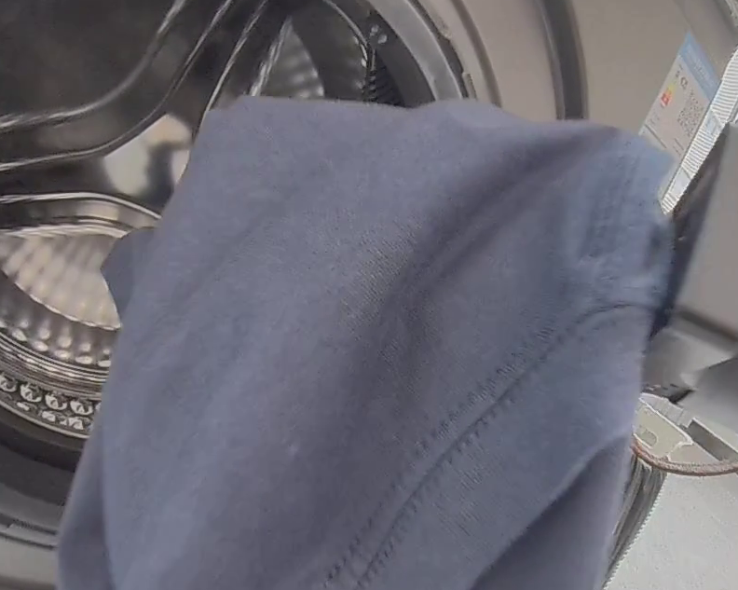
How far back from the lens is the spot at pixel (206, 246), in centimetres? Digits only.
12.5
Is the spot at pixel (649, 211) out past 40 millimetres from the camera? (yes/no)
yes
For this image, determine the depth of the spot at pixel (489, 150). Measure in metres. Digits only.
0.105
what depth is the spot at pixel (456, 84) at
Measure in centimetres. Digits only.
22.0
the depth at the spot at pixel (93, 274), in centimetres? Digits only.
46.3
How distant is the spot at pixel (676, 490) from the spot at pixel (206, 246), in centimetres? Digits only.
177.8
